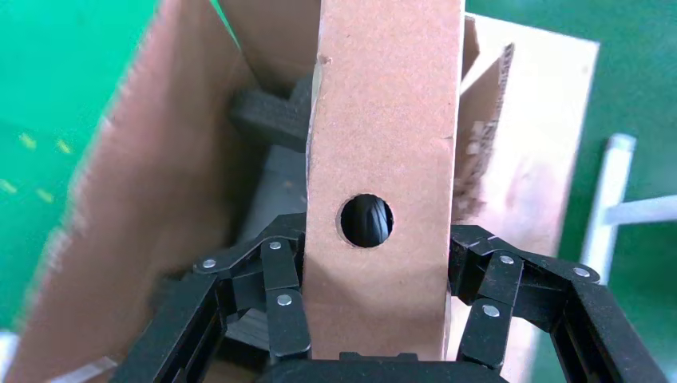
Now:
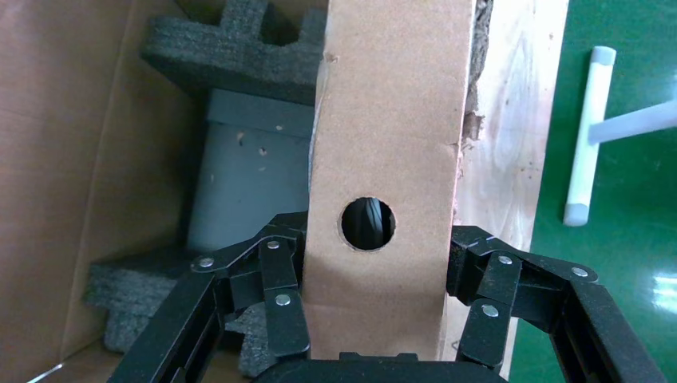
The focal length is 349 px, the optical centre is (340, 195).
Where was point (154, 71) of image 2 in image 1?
[239, 130]
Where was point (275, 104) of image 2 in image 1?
hidden
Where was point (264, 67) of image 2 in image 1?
hidden
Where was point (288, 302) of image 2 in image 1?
on the gripper
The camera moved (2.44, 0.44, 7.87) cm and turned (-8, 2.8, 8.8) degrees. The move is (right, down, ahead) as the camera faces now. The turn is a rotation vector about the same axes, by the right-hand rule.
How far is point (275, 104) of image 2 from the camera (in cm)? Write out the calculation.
Match in image 1: hidden, so can't triangulate
Depth by eye ≈ 42.6 cm
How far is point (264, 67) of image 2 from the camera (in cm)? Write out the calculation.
Match in image 1: hidden, so can't triangulate
Depth by eye ≈ 35.4 cm
